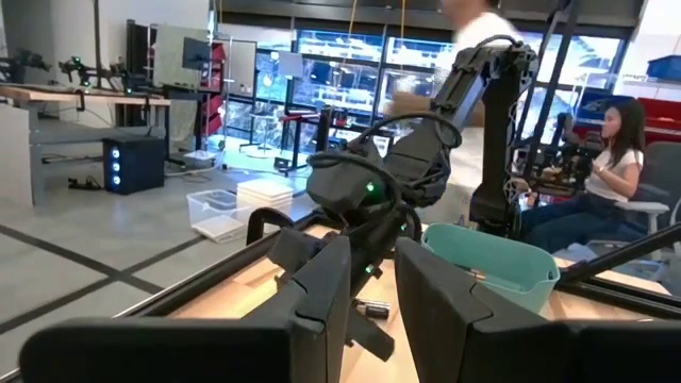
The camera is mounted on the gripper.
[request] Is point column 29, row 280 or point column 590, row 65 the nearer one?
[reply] point column 29, row 280
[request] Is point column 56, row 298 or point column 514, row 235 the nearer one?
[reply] point column 514, row 235
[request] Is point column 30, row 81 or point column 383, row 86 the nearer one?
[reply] point column 30, row 81
